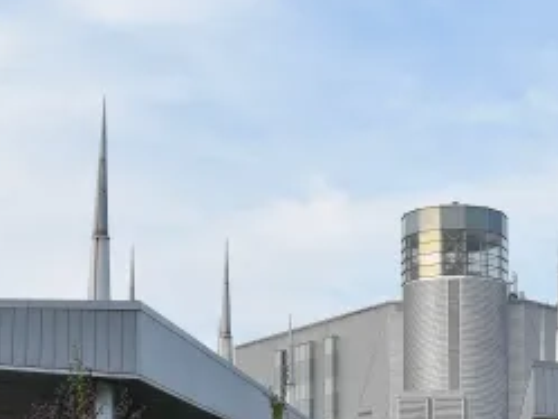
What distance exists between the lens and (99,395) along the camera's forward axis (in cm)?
2866

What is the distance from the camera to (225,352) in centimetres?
7139

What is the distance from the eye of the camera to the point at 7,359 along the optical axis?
1077 inches

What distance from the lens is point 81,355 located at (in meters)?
27.8

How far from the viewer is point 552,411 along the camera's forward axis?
38.5 meters

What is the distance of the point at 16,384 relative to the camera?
3268cm
